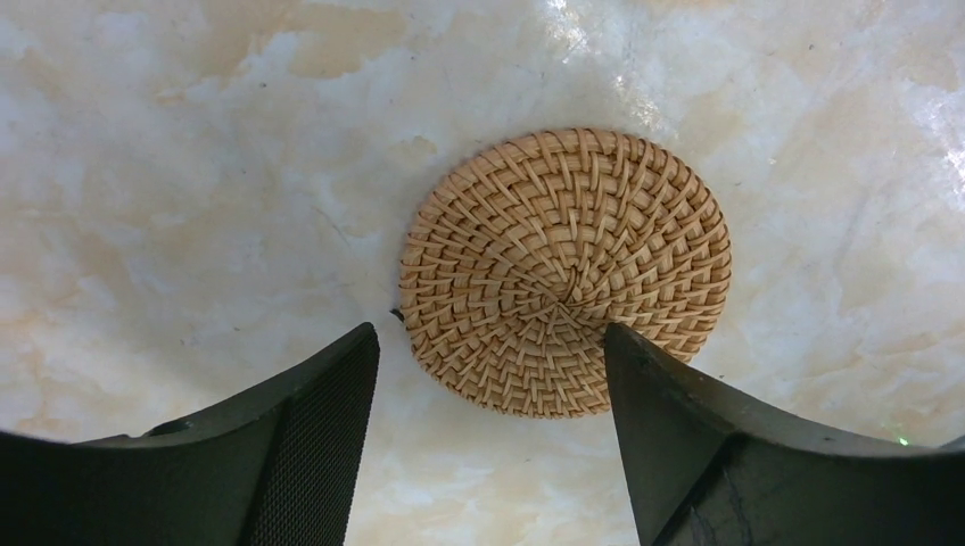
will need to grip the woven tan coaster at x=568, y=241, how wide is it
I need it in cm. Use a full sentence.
For the woven tan coaster at x=568, y=241, the width is 9 centimetres.
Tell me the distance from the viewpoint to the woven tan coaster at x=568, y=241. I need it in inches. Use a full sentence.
The depth of the woven tan coaster at x=568, y=241 is 5 inches.
